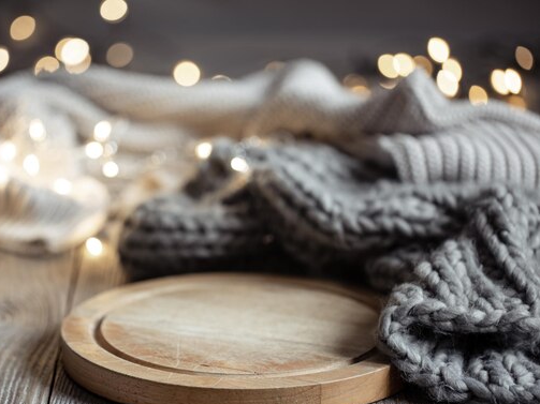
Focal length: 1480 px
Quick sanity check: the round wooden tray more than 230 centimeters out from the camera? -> no
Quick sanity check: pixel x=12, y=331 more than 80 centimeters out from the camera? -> yes
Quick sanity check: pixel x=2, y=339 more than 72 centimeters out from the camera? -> yes
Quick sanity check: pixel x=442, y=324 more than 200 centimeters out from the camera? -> no
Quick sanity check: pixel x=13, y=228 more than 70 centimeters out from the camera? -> yes
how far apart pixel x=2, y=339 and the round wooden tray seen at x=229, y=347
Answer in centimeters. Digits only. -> 20.5
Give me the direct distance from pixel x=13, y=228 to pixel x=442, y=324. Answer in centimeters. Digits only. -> 53.3
